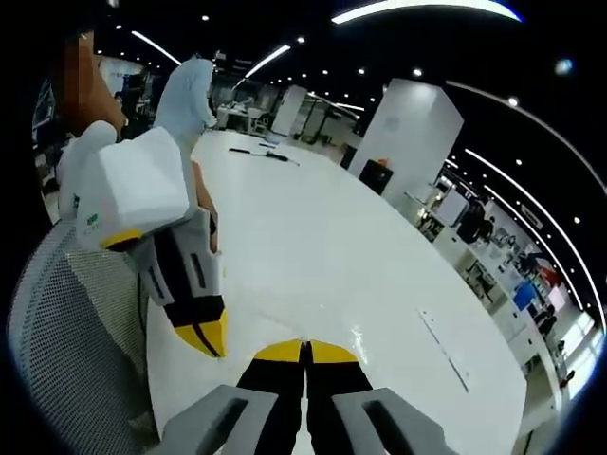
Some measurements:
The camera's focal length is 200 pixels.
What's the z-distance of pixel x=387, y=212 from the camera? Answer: ~105.1 cm.
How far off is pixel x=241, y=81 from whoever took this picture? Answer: ~419.9 cm.
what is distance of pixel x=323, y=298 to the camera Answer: ~38.1 cm.
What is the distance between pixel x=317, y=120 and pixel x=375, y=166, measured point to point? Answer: ~345.6 cm.
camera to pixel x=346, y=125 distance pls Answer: ~486.0 cm.
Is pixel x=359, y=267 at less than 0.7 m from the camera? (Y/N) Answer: Y.
